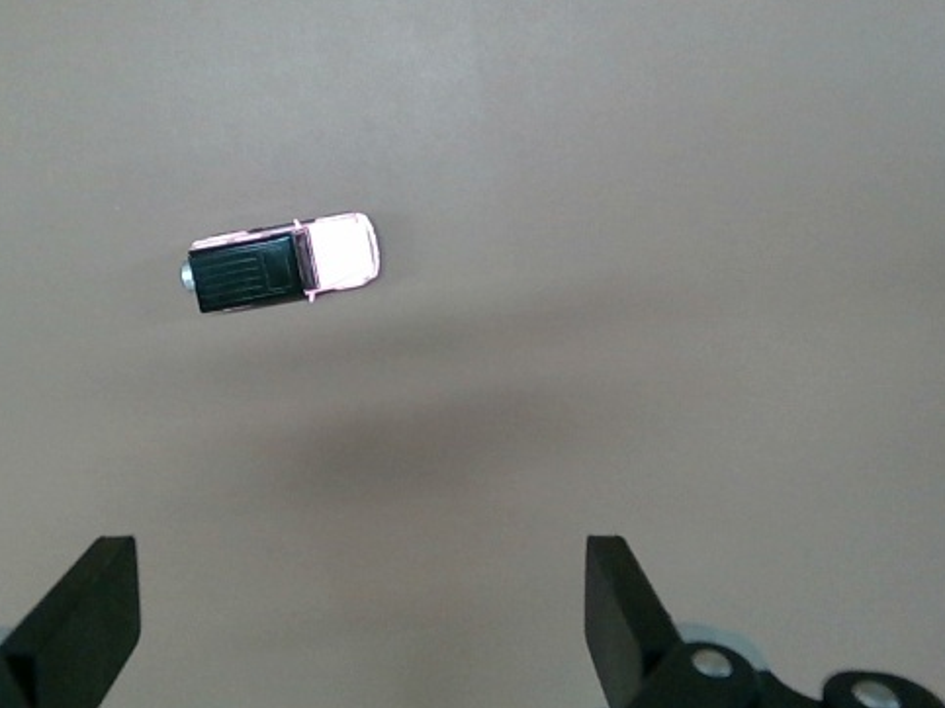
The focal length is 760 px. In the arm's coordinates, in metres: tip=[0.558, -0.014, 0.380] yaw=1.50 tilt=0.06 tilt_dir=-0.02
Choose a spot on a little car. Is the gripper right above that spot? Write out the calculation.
Little car: pixel (292, 263)
Where the gripper would land: (397, 268)
Error right in the image: about -0.070 m
Error up in the image: about 0.012 m
Image right, in the arm's axes = (cos(yaw), sin(yaw)) = (cos(1.50), sin(1.50)) = (0.071, 0.997)
Image up, in the arm's axes = (-sin(yaw), cos(yaw)) = (-0.997, 0.071)
Move = error right * image right + error up * image up = -0.070 * (0.071, 0.997) + 0.012 * (-0.997, 0.071) = (-0.017, -0.069) m
New position = tip + move = (0.558, -0.014) + (-0.017, -0.069) = (0.541, -0.083) m
Distance to move = sqrt((-0.017)^2 + (-0.069)^2) = 0.071 m
Lined up (within 0.02 m)? 0.071 >= 0.02, so no
